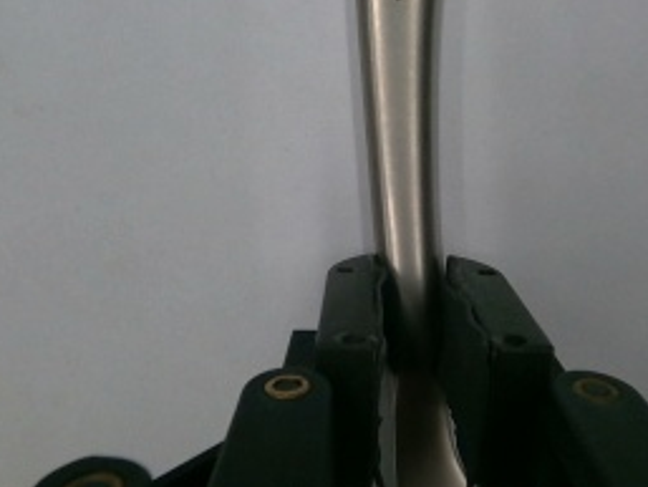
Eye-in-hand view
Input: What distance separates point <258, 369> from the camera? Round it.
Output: 11 centimeters
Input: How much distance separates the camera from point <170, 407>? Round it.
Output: 11 centimeters
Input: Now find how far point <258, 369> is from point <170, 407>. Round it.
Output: 2 centimeters
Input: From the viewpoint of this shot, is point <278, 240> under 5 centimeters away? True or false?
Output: false
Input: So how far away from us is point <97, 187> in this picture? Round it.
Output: 11 centimeters
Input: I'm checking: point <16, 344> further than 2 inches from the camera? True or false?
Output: true
